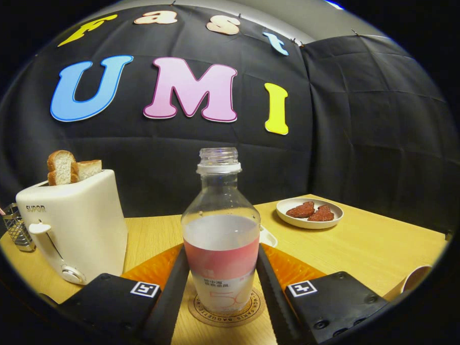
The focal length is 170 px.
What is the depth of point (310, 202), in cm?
49.2
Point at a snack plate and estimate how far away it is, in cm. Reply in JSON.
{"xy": [290, 203], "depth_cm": 50.3}
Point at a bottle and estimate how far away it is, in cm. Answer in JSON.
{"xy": [220, 218], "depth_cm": 10.3}
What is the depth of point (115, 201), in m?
0.243
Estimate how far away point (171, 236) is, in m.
0.325
